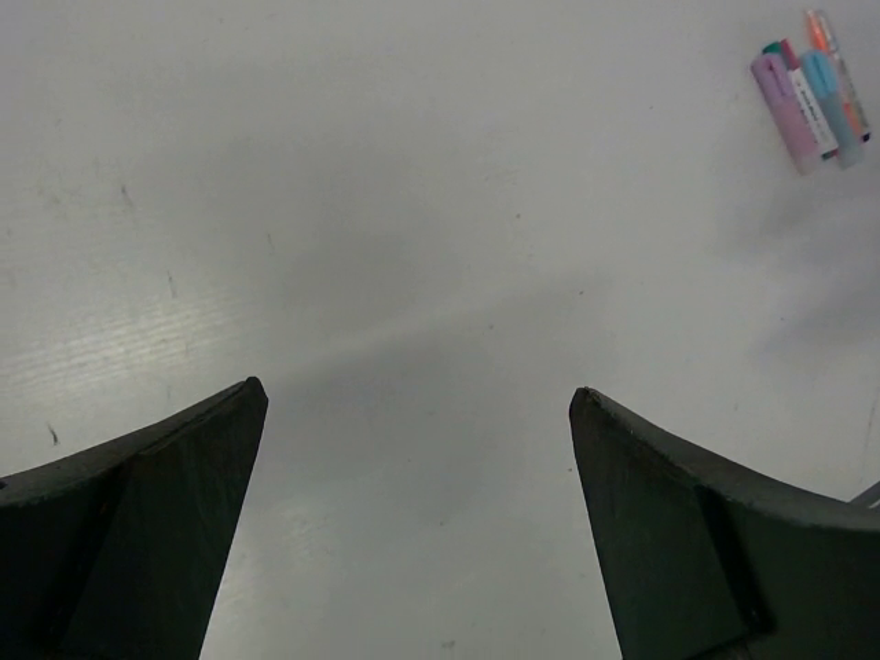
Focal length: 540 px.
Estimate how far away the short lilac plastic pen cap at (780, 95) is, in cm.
51.8
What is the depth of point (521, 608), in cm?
39.1
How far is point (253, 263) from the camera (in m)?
0.340
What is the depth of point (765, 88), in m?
0.503
